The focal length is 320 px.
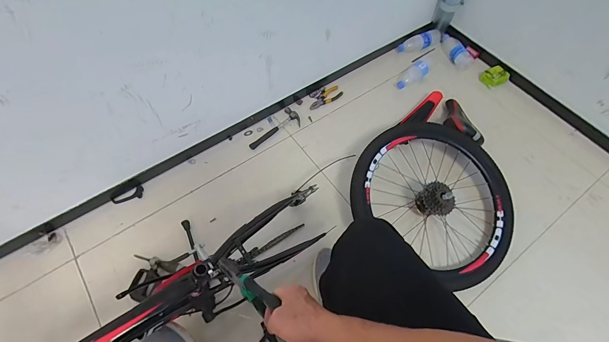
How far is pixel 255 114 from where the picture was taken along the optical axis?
1.21 m

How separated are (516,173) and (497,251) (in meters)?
0.39

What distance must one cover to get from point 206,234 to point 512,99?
1.23m

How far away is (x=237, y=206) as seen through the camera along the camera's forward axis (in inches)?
42.19

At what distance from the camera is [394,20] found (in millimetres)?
1328

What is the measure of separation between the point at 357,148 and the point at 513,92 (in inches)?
26.06

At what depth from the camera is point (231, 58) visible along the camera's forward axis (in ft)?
3.07

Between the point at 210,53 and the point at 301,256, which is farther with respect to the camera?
the point at 301,256

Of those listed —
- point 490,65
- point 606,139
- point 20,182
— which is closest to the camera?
point 20,182

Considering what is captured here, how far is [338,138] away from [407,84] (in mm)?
363

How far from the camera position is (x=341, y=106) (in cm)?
126.8

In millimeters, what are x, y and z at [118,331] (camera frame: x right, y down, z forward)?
(-320, 276, 550)

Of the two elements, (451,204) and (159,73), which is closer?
(159,73)

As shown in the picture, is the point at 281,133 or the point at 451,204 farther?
the point at 281,133

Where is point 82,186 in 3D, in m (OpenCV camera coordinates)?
(-0.637, 0.043, 0.921)

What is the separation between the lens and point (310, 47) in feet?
3.60

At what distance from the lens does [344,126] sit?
121.6 cm

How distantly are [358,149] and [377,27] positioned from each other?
0.56m

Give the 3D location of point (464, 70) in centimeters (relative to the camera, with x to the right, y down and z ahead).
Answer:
(68.4, -42.9, 137.2)

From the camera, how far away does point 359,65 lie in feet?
4.53

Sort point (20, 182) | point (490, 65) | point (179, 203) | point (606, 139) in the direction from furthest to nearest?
point (490, 65) > point (606, 139) > point (179, 203) > point (20, 182)

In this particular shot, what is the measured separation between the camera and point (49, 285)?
2.977 feet

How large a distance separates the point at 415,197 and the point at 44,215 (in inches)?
43.18
